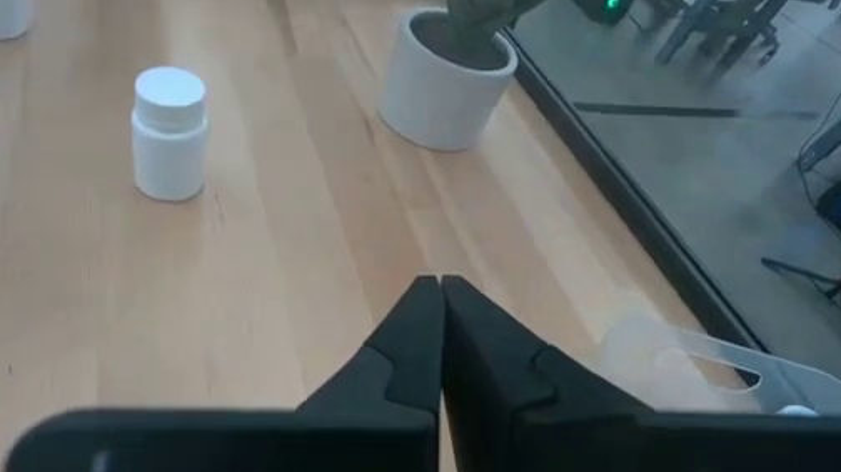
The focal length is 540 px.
- How wide does the hand have to open to take the white cap at (171, 89) (centimetres)? A rough figure will do. Write numbers in words.
- Three centimetres
